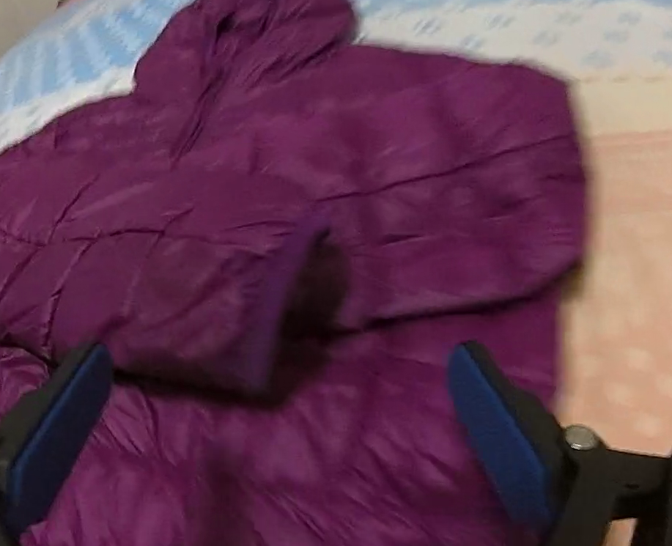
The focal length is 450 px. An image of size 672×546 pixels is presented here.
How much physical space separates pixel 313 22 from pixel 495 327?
326mm

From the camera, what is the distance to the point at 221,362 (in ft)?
0.528

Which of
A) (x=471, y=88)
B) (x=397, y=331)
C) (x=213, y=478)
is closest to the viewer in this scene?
(x=213, y=478)

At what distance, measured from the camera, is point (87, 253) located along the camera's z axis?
0.649 feet

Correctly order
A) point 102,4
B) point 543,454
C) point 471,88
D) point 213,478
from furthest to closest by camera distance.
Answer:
point 102,4 → point 471,88 → point 213,478 → point 543,454

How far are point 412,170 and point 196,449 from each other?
0.169m

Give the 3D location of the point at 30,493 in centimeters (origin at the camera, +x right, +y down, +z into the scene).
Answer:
(-5.3, 4.3, 6.1)

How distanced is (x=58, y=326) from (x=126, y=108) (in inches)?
8.87

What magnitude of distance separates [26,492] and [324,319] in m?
0.134

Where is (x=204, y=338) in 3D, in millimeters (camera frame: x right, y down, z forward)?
(-49, 25, 163)

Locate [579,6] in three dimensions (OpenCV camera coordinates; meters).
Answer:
(0.249, -0.245, 0.334)

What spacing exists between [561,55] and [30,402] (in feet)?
1.230

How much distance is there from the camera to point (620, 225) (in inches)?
7.67

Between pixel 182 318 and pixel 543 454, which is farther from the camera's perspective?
pixel 182 318

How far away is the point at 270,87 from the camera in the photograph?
31.0 cm

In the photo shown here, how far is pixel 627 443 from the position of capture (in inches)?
5.56

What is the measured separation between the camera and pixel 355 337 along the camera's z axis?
184mm

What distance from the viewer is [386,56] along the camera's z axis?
31.0 centimetres

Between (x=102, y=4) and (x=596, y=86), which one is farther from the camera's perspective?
(x=102, y=4)

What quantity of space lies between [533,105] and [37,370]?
1.004ft

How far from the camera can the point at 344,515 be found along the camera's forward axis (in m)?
0.144

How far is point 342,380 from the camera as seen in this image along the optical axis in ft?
0.570
